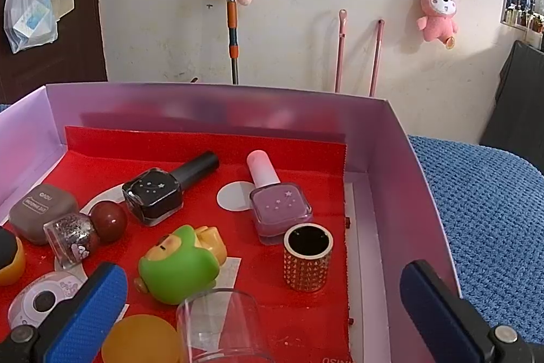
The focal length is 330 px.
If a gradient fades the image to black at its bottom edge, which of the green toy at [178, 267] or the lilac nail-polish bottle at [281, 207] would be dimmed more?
The green toy.
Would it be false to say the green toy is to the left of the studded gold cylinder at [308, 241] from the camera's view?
No.
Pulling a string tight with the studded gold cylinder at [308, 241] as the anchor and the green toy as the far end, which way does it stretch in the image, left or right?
Left.
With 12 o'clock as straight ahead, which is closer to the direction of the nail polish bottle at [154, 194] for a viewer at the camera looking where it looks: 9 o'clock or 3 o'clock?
9 o'clock.
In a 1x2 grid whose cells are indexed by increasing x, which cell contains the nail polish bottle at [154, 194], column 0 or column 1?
Column 0.
